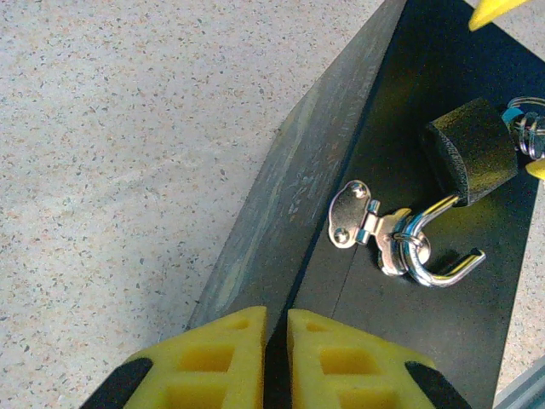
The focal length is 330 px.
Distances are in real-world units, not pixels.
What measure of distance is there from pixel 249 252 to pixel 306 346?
4.05 inches

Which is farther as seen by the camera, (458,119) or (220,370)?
(458,119)

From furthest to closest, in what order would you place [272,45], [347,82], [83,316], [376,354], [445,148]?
[272,45], [83,316], [347,82], [445,148], [376,354]

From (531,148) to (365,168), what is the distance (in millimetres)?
65

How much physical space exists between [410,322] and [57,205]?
0.814ft

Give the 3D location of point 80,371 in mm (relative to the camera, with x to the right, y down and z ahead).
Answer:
(-135, 118, 230)

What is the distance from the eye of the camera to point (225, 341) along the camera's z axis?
7.1cm

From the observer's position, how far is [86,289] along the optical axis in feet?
0.79

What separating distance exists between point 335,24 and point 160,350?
14.00 inches

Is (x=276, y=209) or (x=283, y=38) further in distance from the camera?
(x=283, y=38)

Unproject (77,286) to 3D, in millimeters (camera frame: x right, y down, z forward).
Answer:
(-142, 60, 238)

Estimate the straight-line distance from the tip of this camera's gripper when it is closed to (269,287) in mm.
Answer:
23

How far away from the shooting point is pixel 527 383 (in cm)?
32.6

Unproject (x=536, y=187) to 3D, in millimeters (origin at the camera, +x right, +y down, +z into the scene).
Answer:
(109, -7, 135)

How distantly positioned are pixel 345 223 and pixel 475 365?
68 mm

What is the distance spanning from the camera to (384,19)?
0.14 metres

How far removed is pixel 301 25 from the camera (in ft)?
1.07

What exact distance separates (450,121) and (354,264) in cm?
5.9

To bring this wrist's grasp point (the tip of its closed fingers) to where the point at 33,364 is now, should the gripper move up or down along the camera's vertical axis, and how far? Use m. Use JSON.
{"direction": "down", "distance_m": 0.075}

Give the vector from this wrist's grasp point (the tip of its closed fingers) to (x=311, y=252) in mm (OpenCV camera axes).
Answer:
(10, -20, 7)

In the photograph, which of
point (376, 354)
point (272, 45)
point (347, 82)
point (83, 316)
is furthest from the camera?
point (272, 45)

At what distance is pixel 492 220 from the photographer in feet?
0.41

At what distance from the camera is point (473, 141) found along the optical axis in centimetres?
11.0

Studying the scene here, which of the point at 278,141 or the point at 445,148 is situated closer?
the point at 445,148

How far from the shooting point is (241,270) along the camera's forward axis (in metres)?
0.17

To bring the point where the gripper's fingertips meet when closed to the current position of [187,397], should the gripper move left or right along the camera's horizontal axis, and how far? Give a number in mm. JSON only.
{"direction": "left", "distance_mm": 16}

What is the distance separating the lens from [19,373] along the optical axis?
0.22 metres
